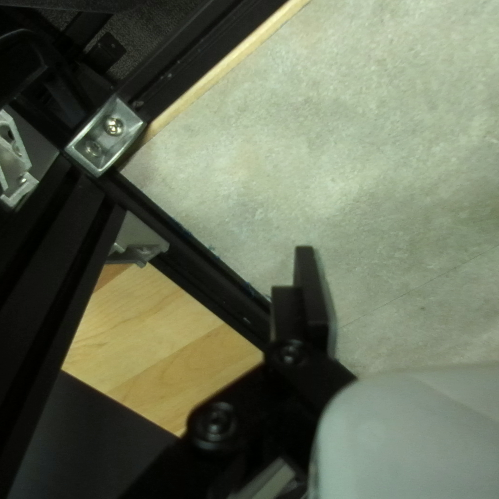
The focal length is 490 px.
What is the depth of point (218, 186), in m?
0.254
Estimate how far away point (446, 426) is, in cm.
7.1
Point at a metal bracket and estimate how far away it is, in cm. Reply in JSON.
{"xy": [112, 129], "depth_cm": 22.9}
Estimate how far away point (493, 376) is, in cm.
7.9
